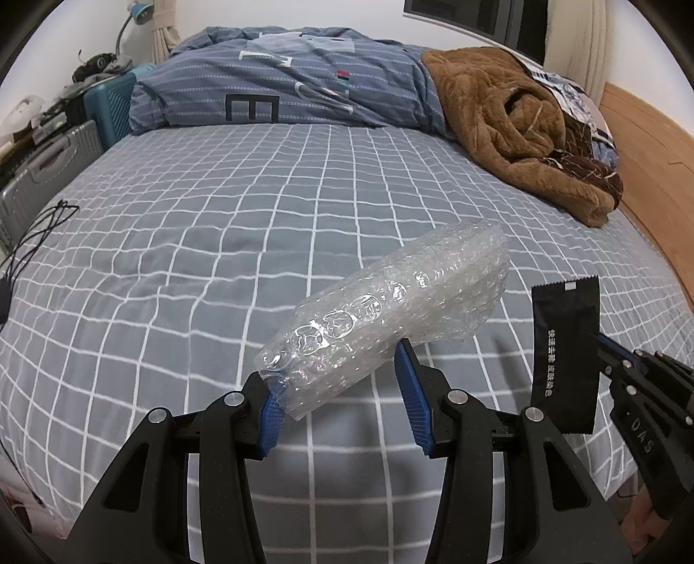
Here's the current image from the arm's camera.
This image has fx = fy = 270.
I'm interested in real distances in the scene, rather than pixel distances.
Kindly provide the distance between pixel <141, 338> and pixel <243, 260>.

125 millimetres

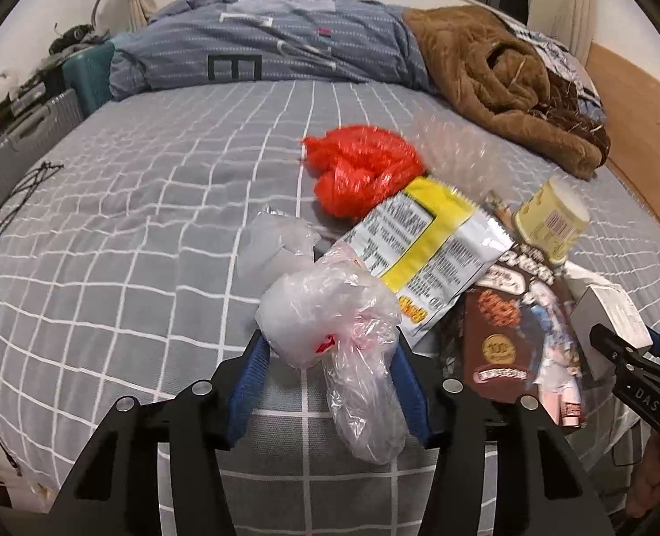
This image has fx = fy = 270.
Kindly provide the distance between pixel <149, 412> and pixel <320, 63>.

778 millimetres

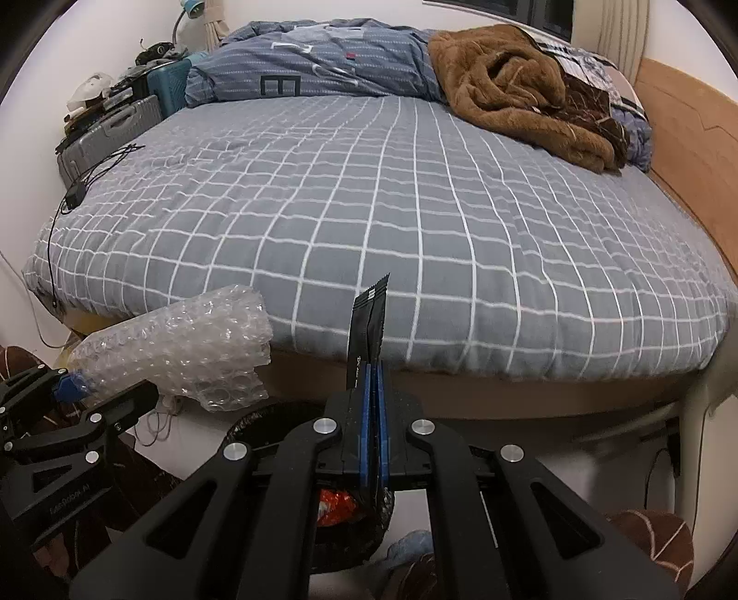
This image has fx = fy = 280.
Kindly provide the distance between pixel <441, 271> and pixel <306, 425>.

191 millimetres

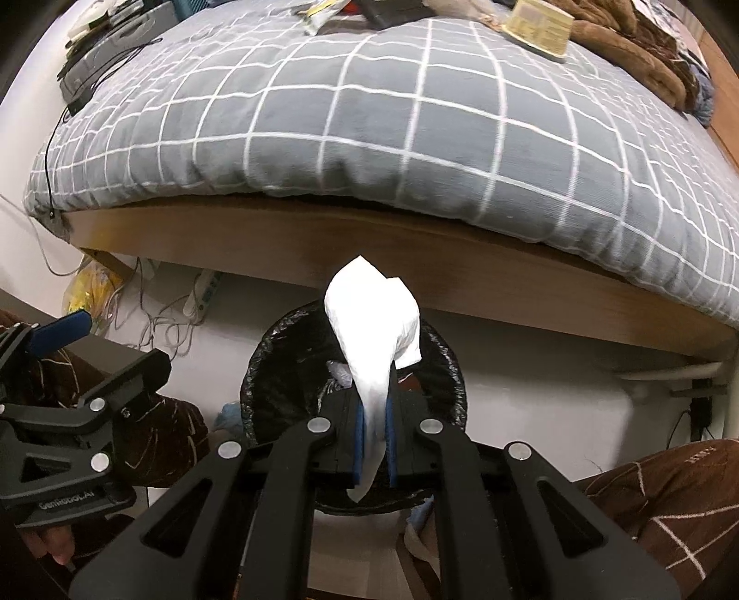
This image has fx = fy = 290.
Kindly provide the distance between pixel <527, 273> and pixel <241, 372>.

598 millimetres

